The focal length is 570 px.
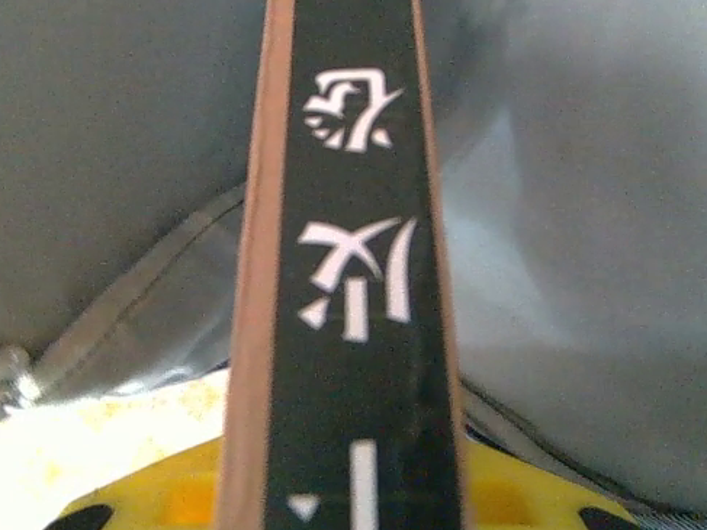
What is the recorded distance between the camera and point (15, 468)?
25.16 inches

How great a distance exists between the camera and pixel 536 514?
65 mm

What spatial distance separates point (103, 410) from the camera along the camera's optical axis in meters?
0.683

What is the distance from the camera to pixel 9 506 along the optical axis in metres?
0.637

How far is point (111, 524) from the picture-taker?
61 millimetres

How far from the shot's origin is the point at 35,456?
649 mm

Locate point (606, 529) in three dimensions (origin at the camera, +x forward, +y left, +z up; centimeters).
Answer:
(6.1, -2.7, -2.8)

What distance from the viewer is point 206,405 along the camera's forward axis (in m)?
0.738

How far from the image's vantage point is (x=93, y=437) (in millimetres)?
678

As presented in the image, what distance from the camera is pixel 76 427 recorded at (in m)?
0.669
